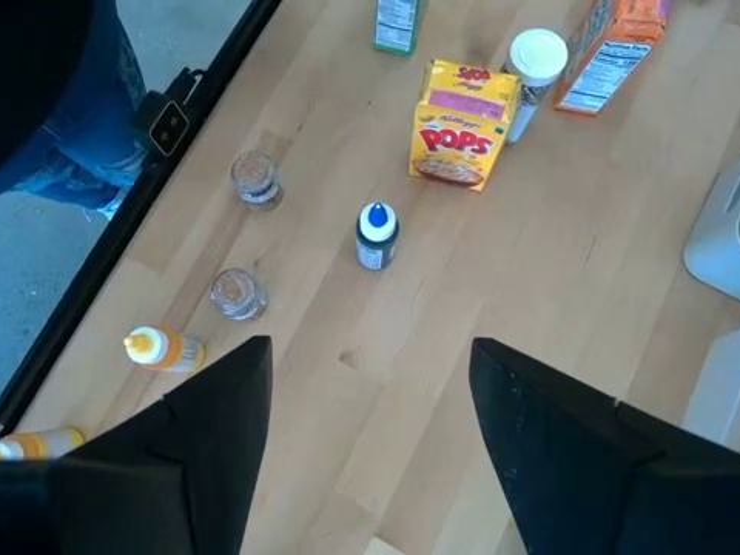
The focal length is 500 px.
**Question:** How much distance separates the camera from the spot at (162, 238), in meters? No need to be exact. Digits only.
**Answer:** 0.48

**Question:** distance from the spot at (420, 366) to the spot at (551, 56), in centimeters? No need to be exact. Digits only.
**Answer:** 27

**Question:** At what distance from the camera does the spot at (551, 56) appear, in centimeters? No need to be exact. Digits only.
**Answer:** 40

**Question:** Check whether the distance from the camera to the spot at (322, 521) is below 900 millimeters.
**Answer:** yes

